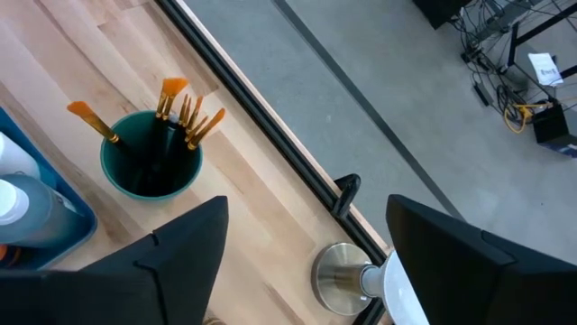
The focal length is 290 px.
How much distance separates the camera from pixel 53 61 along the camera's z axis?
0.370m

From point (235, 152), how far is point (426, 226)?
369mm

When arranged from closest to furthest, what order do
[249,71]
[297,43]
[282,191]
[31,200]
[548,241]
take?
[31,200]
[282,191]
[249,71]
[297,43]
[548,241]

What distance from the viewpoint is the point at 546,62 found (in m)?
2.480

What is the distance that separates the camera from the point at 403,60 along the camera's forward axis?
6.661 feet

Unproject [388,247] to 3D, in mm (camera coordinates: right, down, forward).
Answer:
(162, 141, 471)

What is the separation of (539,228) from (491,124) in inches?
31.67

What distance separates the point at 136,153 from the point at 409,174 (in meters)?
1.677

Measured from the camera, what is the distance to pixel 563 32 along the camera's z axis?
2.983 meters

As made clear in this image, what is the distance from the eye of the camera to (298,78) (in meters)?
1.615

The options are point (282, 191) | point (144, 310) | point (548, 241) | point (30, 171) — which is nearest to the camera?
point (144, 310)

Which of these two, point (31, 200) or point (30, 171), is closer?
point (31, 200)

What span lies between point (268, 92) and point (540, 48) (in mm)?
2772

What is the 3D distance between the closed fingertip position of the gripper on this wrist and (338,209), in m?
0.344

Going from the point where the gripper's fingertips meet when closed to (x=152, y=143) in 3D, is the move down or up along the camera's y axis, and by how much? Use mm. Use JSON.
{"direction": "up", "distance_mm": 35}

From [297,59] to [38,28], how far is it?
4.577 ft

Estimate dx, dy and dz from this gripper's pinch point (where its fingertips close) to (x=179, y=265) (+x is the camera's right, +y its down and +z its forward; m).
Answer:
(-0.036, 0.006, -0.041)

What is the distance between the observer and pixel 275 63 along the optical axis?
158.6 cm

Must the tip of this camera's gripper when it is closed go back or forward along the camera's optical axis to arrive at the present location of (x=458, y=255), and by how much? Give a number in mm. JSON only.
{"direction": "back", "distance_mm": 39}

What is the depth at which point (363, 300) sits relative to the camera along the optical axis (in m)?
0.416

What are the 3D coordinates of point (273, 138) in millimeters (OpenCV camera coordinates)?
(-21, -33, 454)

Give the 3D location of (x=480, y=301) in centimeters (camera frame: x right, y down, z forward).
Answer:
(4.3, 3.1, 6.4)

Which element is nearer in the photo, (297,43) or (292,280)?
(292,280)

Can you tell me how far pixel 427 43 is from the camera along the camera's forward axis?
2.203m

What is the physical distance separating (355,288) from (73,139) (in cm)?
39.7

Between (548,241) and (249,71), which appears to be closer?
(249,71)

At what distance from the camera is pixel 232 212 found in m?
0.402
